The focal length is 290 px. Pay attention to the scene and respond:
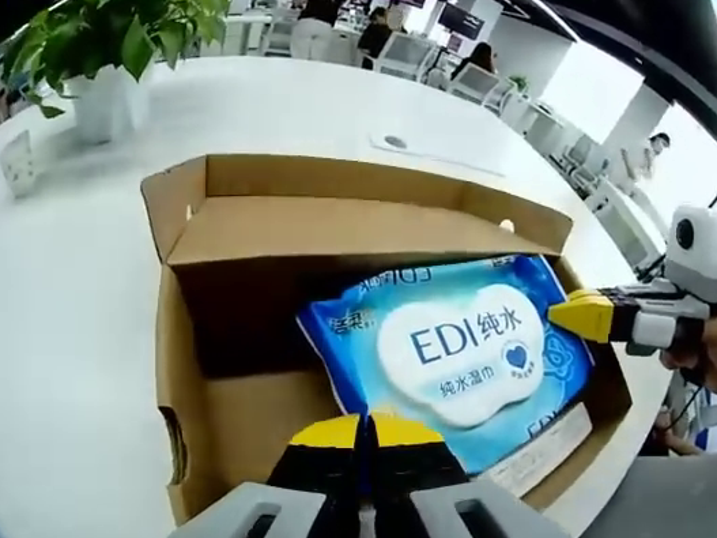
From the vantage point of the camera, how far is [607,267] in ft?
1.515

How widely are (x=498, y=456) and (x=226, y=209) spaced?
0.239m

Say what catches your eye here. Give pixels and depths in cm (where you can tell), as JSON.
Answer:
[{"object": "round white bench", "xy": [45, 331]}, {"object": "brown cardboard shoe box", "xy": [215, 412], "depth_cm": 14.9}]

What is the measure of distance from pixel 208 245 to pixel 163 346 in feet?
0.192

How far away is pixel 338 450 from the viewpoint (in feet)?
0.244

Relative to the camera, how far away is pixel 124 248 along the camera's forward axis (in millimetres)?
199

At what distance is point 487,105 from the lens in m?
3.189

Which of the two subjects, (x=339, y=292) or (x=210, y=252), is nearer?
(x=210, y=252)

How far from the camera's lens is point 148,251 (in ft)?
0.675

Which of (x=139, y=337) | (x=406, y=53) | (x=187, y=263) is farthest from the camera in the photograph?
(x=406, y=53)

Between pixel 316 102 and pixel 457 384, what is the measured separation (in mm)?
535

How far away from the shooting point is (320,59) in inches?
84.33

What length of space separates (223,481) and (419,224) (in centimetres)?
22.2

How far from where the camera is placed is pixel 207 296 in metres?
0.127

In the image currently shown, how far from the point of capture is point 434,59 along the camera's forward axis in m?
2.948

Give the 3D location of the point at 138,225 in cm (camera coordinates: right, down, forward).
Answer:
(-21.4, -4.6, 21.8)

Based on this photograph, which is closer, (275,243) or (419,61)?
(275,243)

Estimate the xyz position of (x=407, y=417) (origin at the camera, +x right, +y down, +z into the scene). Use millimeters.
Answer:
(22, 66, 116)
